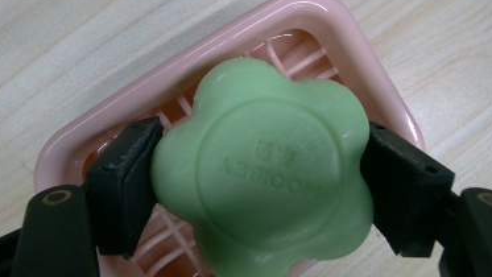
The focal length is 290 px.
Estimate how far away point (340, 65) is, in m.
0.11
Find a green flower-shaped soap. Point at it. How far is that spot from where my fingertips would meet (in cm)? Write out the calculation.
Where the fingertips would meet: pixel (252, 137), depth ≈ 11.4 cm
Green flower-shaped soap: pixel (257, 180), depth ≈ 7.2 cm
Forward = object depth - fingertip depth = 7.2 - 11.4 = -4.2 cm
Right of the fingertips ≈ -0.2 cm
Down from the fingertips ≈ 0.8 cm
Straight-line distance = √(forward² + right² + down²) = √((-4.2)² + (-0.2)² + 0.8²) = 4.3 cm
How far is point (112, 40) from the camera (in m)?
0.12
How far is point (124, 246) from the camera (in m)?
0.07
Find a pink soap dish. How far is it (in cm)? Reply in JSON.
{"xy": [298, 32], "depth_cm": 11.6}
